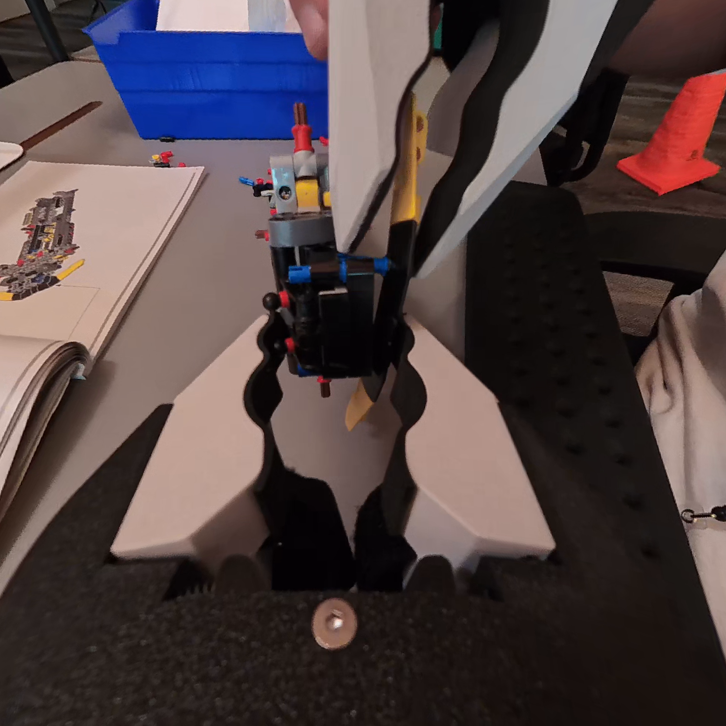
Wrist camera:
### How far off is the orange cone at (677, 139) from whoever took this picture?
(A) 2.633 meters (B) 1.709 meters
B

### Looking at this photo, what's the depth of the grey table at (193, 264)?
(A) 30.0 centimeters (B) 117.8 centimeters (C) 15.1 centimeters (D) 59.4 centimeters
A

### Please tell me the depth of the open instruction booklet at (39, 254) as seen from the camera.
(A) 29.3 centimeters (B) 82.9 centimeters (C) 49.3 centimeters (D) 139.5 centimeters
A

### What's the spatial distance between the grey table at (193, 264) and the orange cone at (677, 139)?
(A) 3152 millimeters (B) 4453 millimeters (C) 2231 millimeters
C

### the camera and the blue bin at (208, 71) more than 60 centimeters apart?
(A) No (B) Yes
A

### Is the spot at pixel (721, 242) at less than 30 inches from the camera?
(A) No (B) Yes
B

